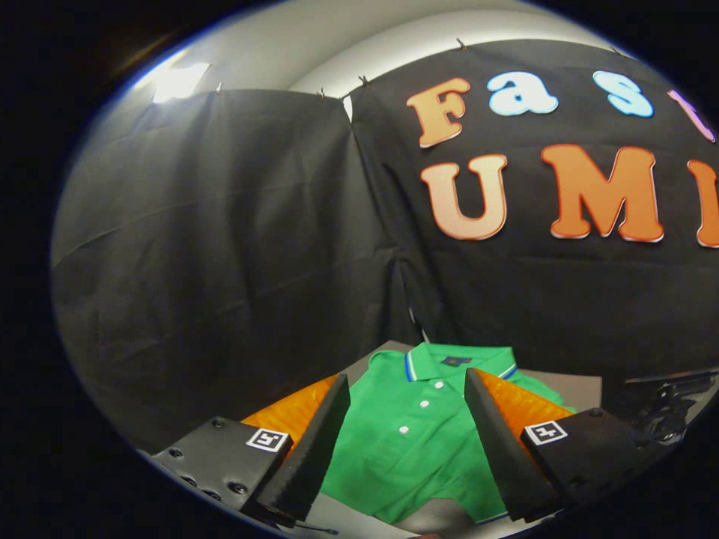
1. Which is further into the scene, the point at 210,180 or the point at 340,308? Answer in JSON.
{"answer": "point at 340,308"}
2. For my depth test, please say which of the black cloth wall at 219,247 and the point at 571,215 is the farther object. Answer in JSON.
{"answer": "black cloth wall at 219,247"}
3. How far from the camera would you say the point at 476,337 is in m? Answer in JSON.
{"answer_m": 0.987}
